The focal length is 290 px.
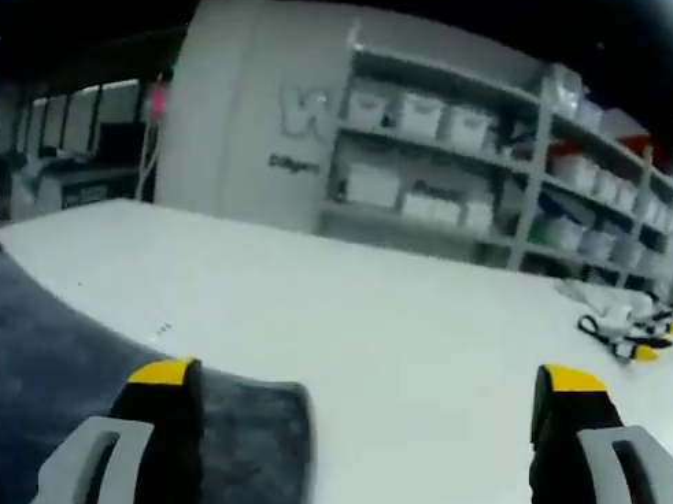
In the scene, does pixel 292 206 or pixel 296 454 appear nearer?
pixel 296 454

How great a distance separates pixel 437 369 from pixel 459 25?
10.569 feet

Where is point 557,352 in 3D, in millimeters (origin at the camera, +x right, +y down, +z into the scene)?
(377, 185, 377)

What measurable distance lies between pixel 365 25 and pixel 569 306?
279.0 centimetres

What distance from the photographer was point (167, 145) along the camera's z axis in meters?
2.327

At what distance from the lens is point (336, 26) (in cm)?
212.3

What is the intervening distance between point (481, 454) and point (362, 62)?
7.780 feet

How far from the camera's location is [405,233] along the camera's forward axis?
2.652 m

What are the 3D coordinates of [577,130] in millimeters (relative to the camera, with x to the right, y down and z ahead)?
(2033, -1003, 1670)

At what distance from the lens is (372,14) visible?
208.4cm

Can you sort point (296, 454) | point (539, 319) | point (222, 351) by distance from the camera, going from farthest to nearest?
point (539, 319), point (222, 351), point (296, 454)

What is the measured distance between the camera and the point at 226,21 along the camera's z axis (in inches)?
76.34

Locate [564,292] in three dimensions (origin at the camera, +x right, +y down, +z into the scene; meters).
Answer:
(0.687, 0.137, 0.683)

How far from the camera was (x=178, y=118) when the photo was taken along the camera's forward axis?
2.242m

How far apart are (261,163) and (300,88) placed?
781 mm

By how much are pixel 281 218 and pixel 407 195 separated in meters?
1.192

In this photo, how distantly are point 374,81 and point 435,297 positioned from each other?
2327 mm

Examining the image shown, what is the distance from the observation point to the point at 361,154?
8.162 ft

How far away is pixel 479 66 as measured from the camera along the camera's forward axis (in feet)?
7.436

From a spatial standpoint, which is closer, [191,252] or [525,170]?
[191,252]

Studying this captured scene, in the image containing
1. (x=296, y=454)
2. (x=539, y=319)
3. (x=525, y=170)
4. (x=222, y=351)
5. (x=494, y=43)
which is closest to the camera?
(x=296, y=454)

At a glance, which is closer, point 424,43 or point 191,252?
point 191,252

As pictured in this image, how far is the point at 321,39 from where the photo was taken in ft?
7.086
